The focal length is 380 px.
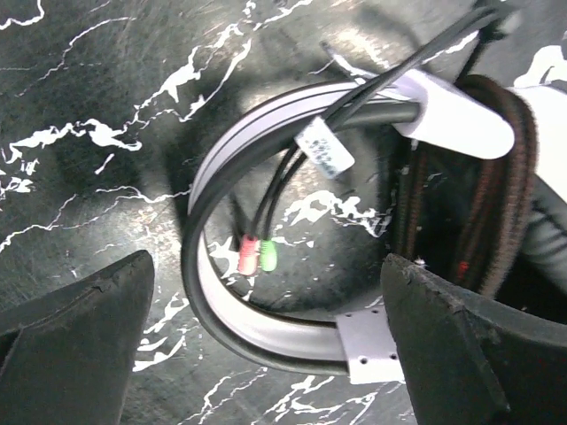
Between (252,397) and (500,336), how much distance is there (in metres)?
0.213

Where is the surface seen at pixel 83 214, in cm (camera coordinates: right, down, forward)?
(-9.0, 0.1, 16.9)

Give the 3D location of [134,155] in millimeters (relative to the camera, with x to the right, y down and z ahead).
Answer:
(-65, -25, 166)

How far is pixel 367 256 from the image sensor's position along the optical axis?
0.766 ft

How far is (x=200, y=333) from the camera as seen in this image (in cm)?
21.7

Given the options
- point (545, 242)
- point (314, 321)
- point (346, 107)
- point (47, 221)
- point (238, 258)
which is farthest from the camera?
point (314, 321)

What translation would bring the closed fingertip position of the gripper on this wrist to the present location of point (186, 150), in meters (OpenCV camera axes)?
(-0.037, -0.047, 0.023)

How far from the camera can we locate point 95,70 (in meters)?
0.148

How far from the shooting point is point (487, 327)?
3.13 inches

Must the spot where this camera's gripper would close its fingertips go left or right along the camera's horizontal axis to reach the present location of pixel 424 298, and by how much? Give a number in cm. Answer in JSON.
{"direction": "right", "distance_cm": 4.7}

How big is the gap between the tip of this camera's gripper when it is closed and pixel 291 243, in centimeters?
6.4

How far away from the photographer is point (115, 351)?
113 millimetres

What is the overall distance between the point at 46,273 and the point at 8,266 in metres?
0.016

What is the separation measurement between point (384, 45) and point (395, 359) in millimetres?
159

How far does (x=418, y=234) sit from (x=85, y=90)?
7.51 inches

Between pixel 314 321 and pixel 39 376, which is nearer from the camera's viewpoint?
pixel 39 376

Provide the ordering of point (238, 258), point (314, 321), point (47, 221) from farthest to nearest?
point (314, 321) > point (238, 258) > point (47, 221)

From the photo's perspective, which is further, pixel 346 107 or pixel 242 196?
pixel 242 196

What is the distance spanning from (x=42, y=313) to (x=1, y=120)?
0.332ft

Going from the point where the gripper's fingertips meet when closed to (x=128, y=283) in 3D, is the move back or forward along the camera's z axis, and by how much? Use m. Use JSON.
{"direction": "back", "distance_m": 0.026}

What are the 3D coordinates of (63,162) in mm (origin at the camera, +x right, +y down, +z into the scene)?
(-93, -21, 157)

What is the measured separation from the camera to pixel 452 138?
0.423 ft

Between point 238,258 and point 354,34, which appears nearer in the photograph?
point 354,34

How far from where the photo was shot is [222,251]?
200 millimetres

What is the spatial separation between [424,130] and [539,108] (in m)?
0.055

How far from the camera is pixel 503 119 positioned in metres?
0.135

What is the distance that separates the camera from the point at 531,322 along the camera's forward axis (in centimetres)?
8.4
